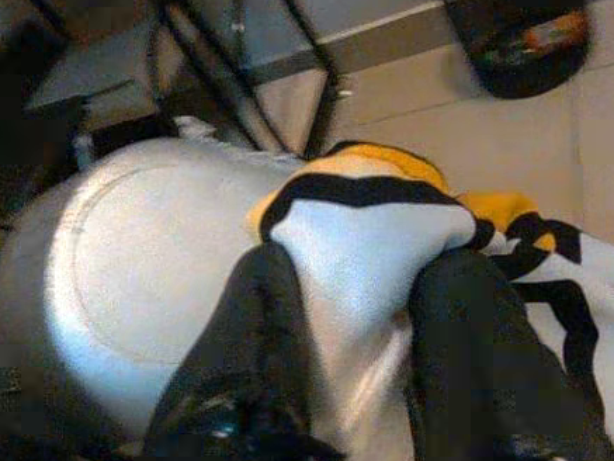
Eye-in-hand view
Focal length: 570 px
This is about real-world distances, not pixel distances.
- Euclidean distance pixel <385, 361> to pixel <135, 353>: 8.4 centimeters
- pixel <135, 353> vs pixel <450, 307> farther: pixel <135, 353>
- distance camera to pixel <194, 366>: 6.9 centimeters
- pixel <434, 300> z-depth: 7.8 centimeters
